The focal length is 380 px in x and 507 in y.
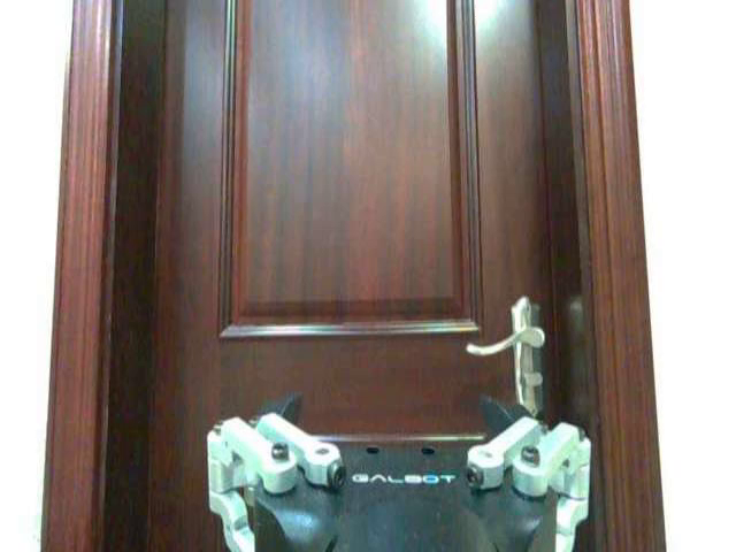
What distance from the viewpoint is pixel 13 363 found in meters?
0.57

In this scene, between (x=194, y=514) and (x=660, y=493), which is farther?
(x=194, y=514)

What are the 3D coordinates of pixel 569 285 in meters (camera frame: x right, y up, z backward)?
(0.293, -0.008, -0.559)

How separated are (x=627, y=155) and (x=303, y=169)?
1.632 feet

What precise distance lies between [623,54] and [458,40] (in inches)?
10.15

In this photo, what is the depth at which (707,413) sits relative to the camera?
0.50m

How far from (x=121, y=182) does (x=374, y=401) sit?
48.1cm

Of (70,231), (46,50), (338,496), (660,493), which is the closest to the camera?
(338,496)

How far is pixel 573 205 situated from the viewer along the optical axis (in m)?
0.55

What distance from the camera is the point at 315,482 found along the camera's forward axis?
0.13 m

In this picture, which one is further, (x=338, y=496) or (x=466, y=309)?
(x=466, y=309)

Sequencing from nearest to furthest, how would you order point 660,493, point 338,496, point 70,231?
1. point 338,496
2. point 660,493
3. point 70,231

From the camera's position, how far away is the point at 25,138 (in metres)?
0.60

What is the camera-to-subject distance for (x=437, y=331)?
2.044 ft

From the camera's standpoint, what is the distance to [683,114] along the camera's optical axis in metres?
0.53

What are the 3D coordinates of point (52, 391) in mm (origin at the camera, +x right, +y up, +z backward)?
(-470, -124, -543)

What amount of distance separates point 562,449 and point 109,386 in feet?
2.06

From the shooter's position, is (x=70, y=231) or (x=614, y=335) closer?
(x=614, y=335)

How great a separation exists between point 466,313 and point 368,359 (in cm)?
17.3

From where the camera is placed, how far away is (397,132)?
2.157ft

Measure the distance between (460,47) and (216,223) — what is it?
49.2cm

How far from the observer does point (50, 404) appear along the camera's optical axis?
1.777 feet

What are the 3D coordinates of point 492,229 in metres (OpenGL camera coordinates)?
(0.200, 0.063, -0.630)
